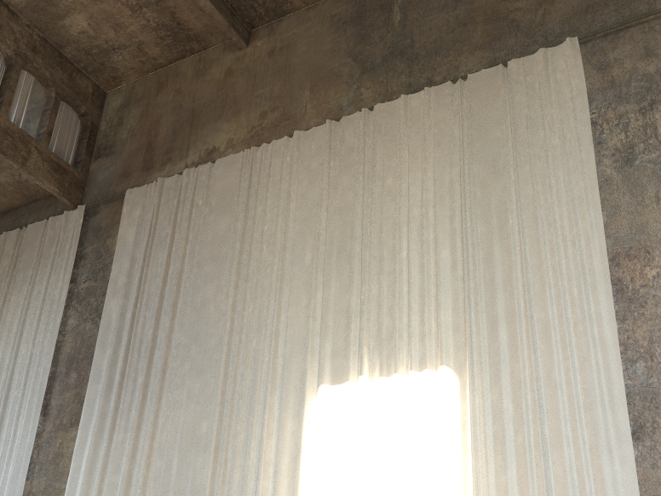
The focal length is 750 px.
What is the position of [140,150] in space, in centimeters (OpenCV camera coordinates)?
(-341, -173, 1384)

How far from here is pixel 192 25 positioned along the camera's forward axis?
13.8 meters

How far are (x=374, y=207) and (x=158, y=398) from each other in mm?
4008

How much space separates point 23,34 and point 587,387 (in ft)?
37.5

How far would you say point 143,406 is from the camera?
1055 centimetres

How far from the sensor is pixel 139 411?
10.5 metres

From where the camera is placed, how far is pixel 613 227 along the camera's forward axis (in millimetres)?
8414

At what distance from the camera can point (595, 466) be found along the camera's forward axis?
23.2ft

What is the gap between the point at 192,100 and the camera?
13763 mm

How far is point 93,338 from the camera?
12031 mm

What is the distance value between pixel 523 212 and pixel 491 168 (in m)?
0.83

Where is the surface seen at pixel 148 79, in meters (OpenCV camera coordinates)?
(-3.47, -3.18, 14.83)

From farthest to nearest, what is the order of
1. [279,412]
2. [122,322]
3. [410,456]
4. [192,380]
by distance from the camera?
[122,322], [192,380], [279,412], [410,456]

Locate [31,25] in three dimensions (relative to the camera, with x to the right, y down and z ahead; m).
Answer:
(-5.33, -3.94, 14.02)

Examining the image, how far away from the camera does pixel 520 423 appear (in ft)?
25.1

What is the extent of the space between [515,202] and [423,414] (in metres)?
2.80

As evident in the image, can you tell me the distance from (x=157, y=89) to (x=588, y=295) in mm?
9523

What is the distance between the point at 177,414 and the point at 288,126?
15.8 ft

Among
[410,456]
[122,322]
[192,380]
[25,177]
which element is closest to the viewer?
[410,456]

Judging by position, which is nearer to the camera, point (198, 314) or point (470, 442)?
point (470, 442)

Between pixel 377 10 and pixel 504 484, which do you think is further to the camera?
pixel 377 10

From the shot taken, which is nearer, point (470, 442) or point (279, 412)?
point (470, 442)

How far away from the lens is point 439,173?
387 inches
